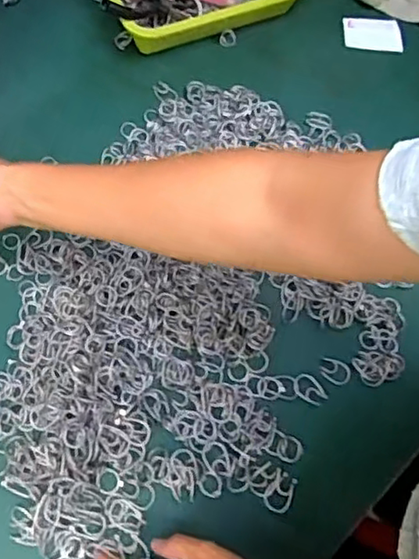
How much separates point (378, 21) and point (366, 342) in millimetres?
456

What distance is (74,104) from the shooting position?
71.3cm

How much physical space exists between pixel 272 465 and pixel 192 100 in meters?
0.419

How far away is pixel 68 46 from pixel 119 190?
1.330 ft

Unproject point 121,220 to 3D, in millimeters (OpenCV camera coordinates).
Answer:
(-64, -43, 422)

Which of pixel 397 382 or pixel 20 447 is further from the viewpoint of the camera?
pixel 397 382

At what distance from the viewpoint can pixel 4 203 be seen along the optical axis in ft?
1.510

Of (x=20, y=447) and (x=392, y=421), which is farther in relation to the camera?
(x=392, y=421)

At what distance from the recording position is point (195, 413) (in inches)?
23.74

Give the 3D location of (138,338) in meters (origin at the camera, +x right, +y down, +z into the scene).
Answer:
(-0.074, 0.058, 0.606)

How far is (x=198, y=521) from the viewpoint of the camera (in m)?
0.581

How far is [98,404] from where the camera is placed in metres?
0.576

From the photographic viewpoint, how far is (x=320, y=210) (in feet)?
1.172

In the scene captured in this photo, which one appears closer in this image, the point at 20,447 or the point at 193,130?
the point at 20,447

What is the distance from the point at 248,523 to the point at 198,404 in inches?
4.33

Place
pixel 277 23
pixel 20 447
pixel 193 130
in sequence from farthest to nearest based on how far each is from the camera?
1. pixel 277 23
2. pixel 193 130
3. pixel 20 447

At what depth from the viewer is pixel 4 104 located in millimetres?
705

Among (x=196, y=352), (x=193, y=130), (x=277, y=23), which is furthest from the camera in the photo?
(x=277, y=23)

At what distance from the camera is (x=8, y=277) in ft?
2.028

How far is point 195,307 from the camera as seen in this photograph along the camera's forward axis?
0.623m

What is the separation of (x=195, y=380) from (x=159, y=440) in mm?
67

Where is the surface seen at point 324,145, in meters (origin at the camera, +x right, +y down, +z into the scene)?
(0.134, -0.165, 0.735)

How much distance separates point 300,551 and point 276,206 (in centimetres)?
36.3
